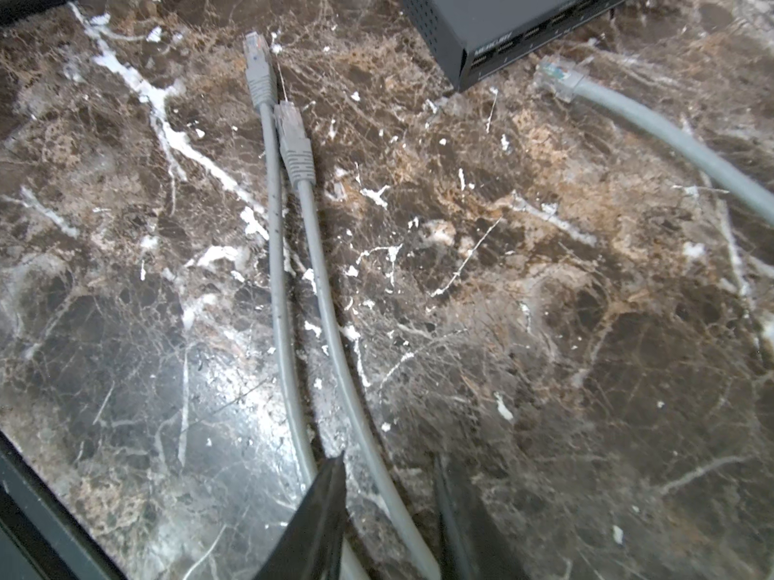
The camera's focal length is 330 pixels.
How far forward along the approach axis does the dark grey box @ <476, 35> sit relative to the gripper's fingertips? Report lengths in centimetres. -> 10.9
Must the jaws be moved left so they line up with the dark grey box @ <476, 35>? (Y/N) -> N
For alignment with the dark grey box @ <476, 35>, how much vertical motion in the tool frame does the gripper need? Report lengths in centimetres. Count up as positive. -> 11.5
